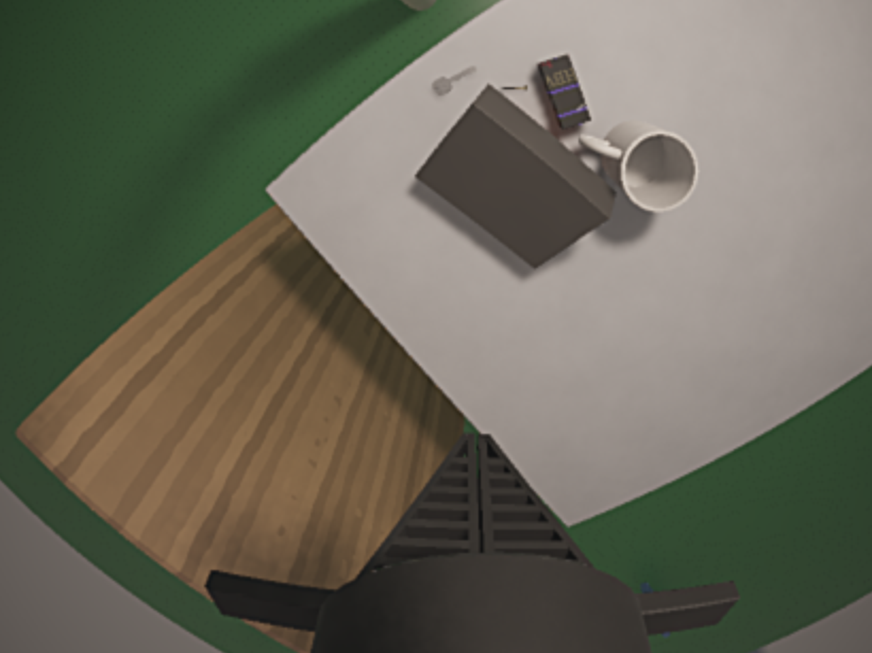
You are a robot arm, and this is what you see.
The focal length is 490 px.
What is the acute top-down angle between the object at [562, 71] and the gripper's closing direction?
66°
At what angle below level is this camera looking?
60°
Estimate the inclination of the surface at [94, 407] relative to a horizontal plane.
90°
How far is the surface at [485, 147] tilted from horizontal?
30°
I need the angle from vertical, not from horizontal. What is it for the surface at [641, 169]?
89°
